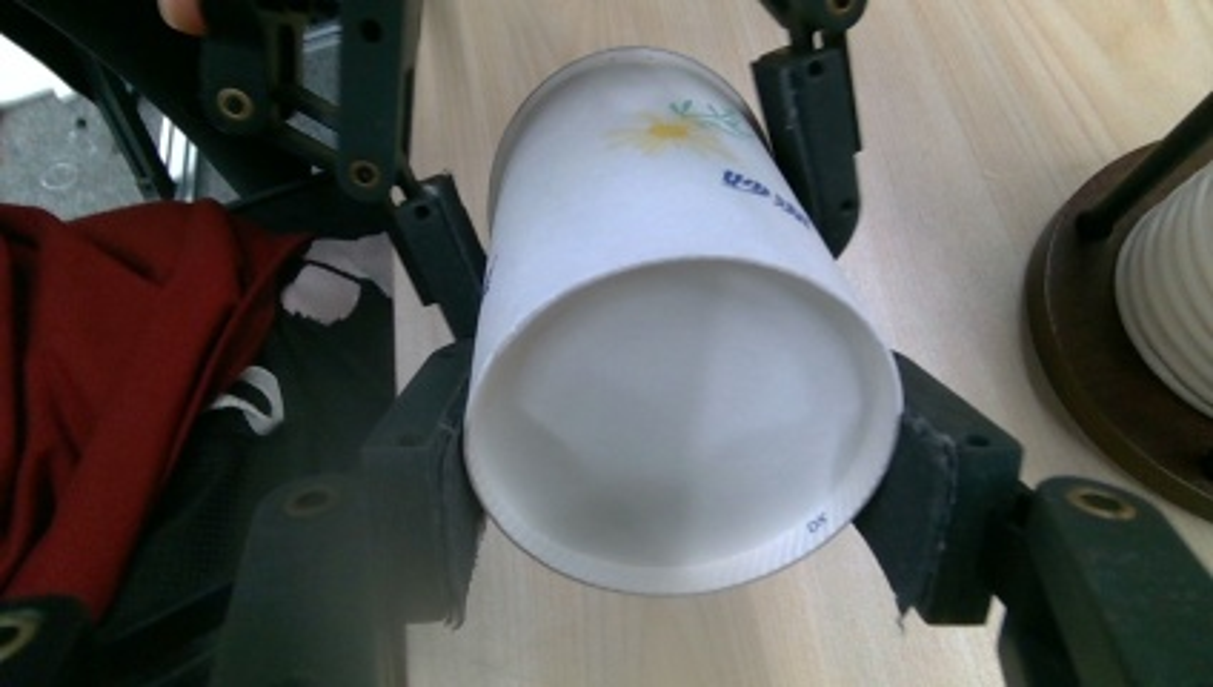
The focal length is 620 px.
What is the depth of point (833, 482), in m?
0.076
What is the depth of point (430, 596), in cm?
7.0
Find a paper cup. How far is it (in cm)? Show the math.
Position in the image: (685, 402)
Edge pixels: (466, 438), (815, 236)
Size in the image = √((815 − 466)² + (438 − 236)²) = 403 px
True size ≈ 4.5 cm
Depth = focal length × true size / size in the image = 620 × 4.5 / 403 = 6.9 cm
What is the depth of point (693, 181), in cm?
7.0
